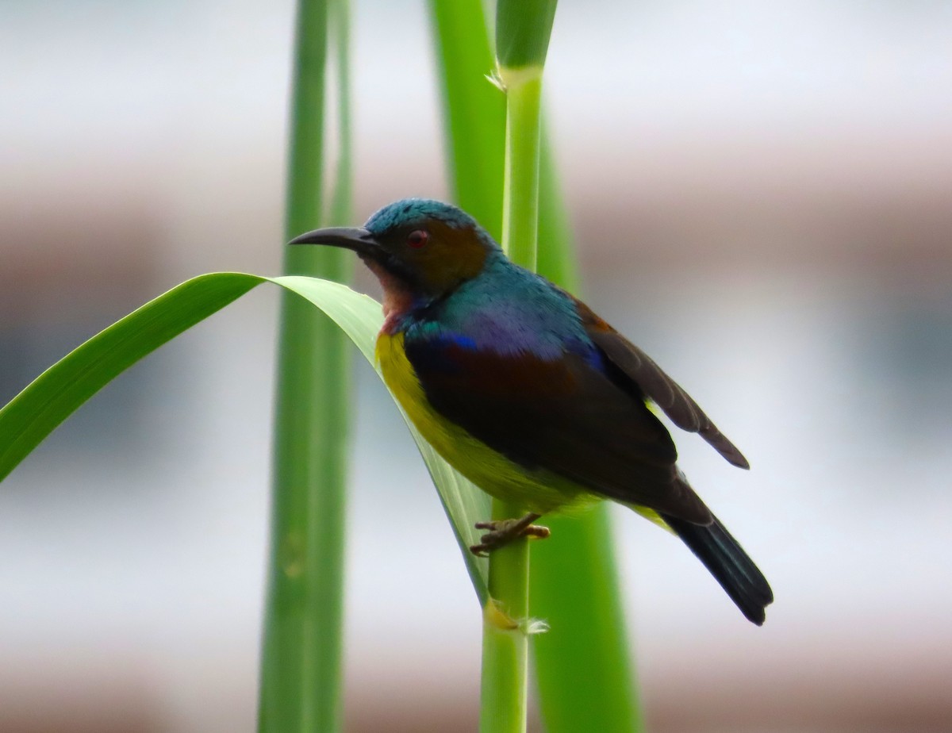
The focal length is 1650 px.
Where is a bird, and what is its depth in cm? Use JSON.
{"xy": [533, 389], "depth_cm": 33.4}
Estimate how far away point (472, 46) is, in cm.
30.7
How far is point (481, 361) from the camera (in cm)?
33.4
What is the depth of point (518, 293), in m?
0.340
